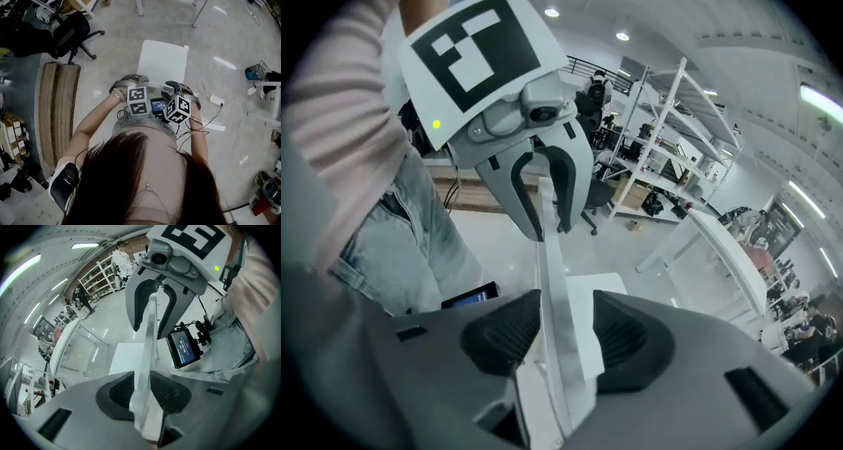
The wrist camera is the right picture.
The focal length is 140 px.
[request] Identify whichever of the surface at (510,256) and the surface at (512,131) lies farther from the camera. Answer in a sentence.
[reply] The surface at (510,256) is more distant.
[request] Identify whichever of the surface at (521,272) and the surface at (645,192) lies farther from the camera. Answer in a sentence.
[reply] The surface at (645,192) is more distant.
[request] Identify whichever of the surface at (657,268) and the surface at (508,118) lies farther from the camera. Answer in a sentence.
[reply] The surface at (657,268) is more distant.
